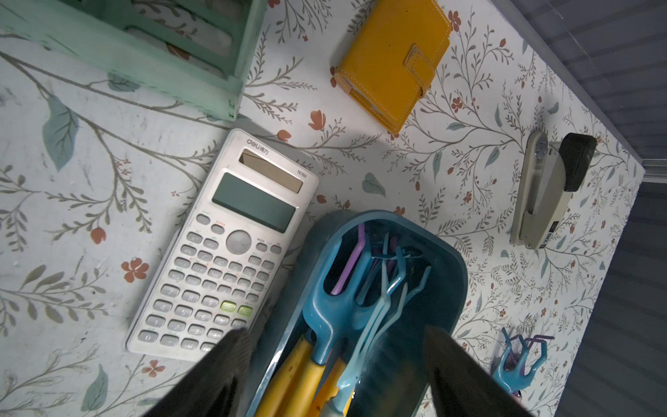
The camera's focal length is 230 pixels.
Splitting the image down the middle, would the right piece hold less or more of the beige stapler than the left piece?
More.
If the image were spun a whole turn in its own plane, would the beige stapler lie to the left or right of the yellow wallet?
Right.
If this photo were converted to a disparity image with closer points shown lighter, which would be lighter, the beige stapler or the yellow wallet?
The yellow wallet.
Which of the yellow wallet or the beige stapler would a ball rolled straight from the camera at constant speed hit first, if aimed at each in turn?
The yellow wallet.
